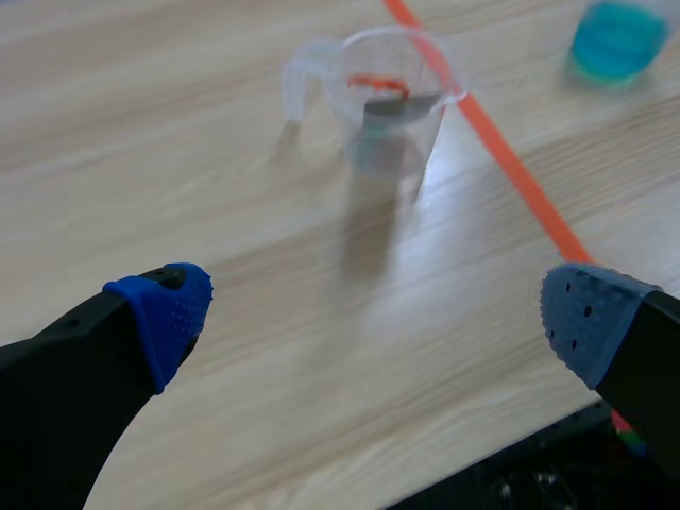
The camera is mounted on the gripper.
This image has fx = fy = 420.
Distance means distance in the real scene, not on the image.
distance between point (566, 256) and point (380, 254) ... 0.148 m.
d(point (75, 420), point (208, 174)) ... 0.316 m.
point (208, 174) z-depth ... 0.362 m.
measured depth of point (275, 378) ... 0.294 m.
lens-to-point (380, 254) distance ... 0.331 m.
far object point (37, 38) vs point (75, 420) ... Point (37, 38).
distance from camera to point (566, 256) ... 0.330 m.
